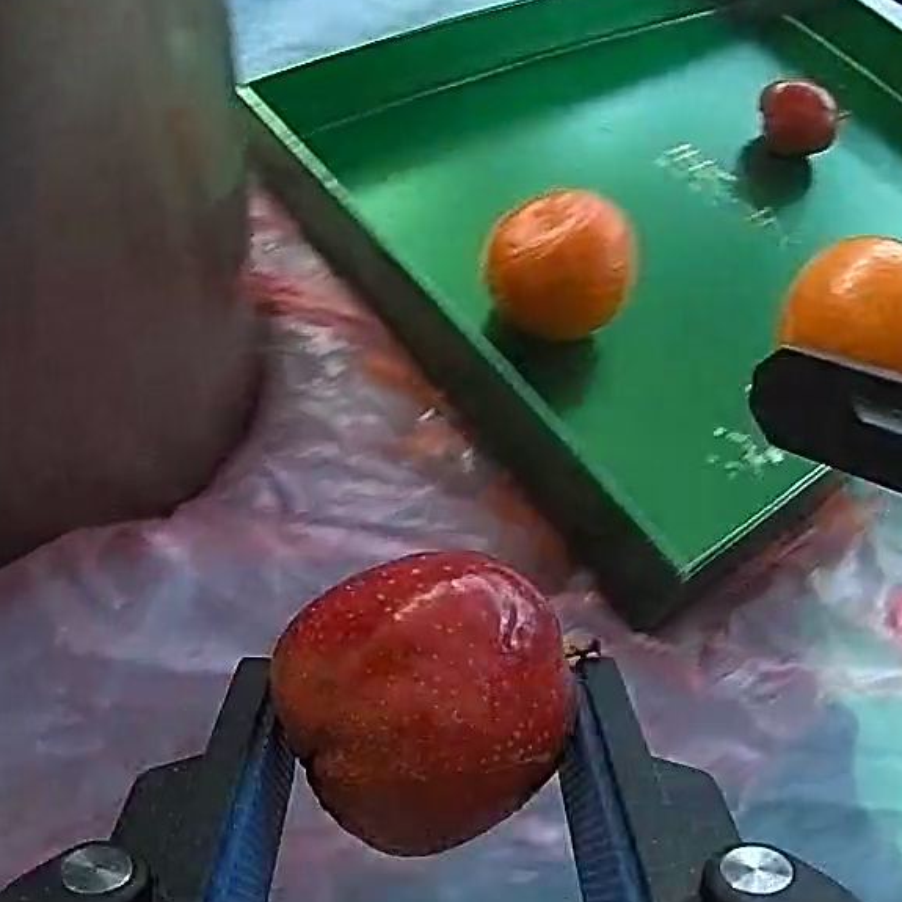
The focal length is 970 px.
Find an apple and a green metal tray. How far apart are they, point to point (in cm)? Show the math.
Apple: pixel (425, 680), depth ≈ 9.8 cm
Green metal tray: pixel (399, 148), depth ≈ 34.3 cm
Offset across the image ≈ 13.3 cm
Depth offset = 34.3 − 9.8 = 24.5 cm
Total distance = √(offset across the image² + depth offset²) = √(13.3² + 24.5²) = 27.9 cm
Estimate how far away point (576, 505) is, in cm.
24.2
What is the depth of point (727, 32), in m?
0.418
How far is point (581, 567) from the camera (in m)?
0.245
